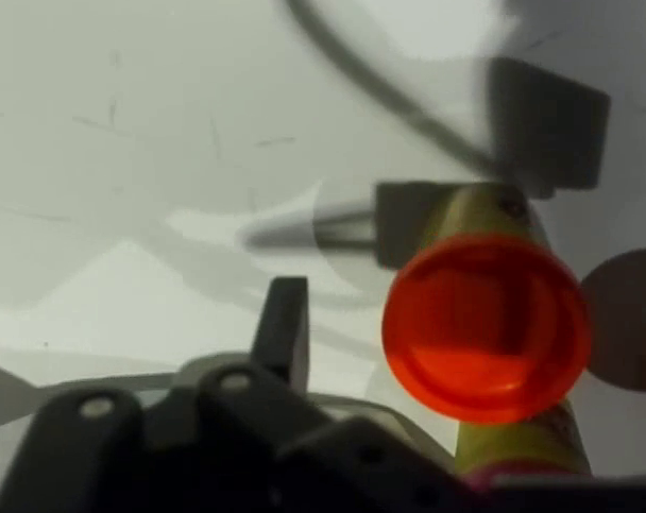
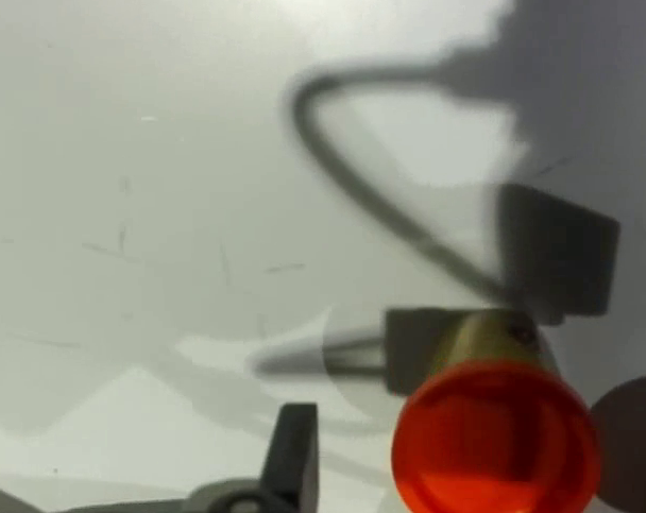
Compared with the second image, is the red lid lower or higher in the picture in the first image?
Higher

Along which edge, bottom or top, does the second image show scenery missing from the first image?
Top

